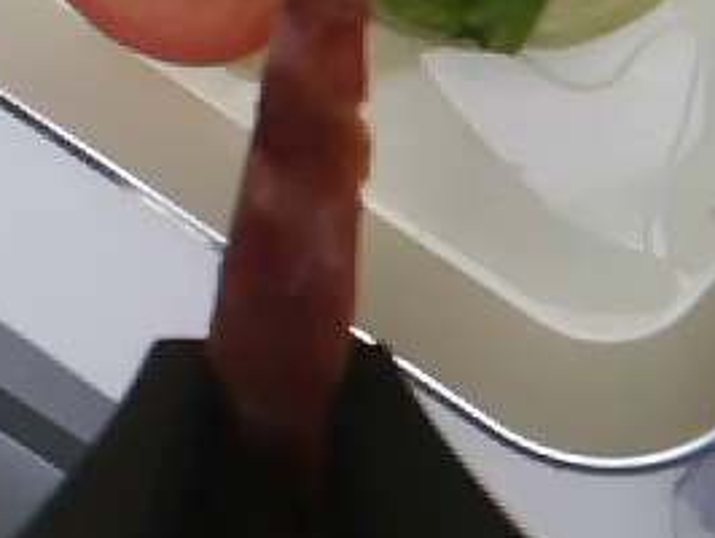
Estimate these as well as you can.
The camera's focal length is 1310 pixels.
depth at the point at x=213, y=458: 10.4cm.
the tray seen at x=538, y=369 depth estimate: 23.8cm.
the meat patty seen at x=310, y=178–the point at x=130, y=186 distance: 11.8cm.
far object the point at x=130, y=186 vs the point at x=318, y=240: The point at x=130, y=186.
sensor-to-meat patty seen at x=310, y=178 distance: 11.0cm.
